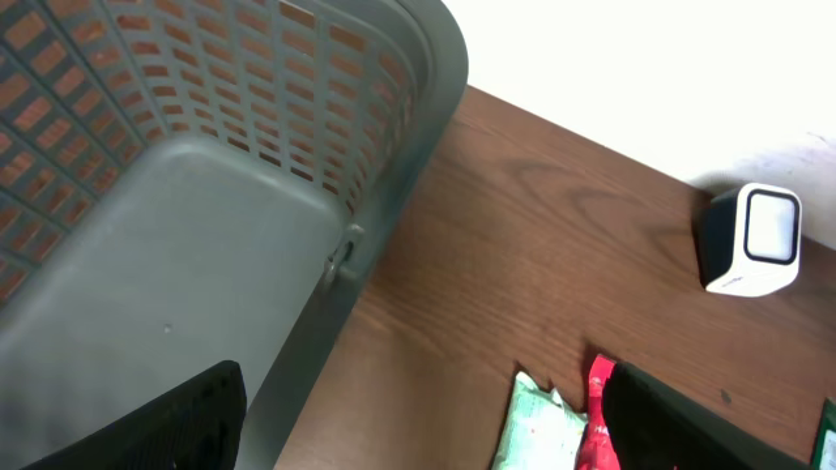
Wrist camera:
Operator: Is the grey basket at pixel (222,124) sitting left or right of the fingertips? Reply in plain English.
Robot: With respect to the fingers, the grey basket at pixel (222,124) is located on the left.
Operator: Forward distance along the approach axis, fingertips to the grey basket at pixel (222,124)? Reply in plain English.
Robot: The forward distance from the fingertips along the gripper's axis to the grey basket at pixel (222,124) is 0.365 metres.
